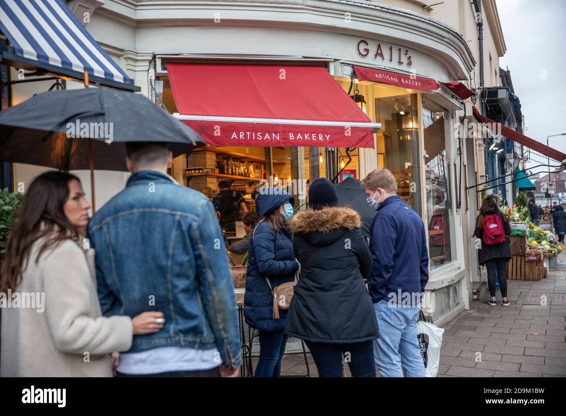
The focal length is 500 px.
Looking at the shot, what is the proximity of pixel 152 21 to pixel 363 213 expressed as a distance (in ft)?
12.0

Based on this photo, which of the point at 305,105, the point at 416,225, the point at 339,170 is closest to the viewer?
the point at 416,225

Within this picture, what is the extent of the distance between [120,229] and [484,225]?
8.38m

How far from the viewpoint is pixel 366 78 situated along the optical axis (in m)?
7.07

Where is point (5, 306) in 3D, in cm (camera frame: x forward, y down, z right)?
(230, 46, -128)

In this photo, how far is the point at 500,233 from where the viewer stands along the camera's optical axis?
30.3ft

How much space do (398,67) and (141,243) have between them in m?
6.49

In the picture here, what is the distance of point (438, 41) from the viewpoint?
828 cm

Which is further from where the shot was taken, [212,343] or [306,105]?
[306,105]

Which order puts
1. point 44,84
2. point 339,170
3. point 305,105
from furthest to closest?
point 339,170, point 305,105, point 44,84

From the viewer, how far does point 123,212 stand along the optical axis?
228 centimetres

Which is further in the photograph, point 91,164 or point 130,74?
point 130,74

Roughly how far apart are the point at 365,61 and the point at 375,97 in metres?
1.51

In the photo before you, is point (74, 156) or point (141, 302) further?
point (74, 156)

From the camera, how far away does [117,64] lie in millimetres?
6215

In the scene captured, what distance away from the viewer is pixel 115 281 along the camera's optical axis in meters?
2.29

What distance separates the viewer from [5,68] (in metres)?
4.65

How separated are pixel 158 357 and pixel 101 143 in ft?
5.44

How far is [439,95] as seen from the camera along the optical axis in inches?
344

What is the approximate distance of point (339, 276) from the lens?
3.53m

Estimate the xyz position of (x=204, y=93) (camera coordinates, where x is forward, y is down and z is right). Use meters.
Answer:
(5.97, -1.37, -0.94)

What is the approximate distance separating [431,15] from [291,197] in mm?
6029

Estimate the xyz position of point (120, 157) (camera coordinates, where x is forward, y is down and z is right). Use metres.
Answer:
(3.40, -0.34, -1.10)
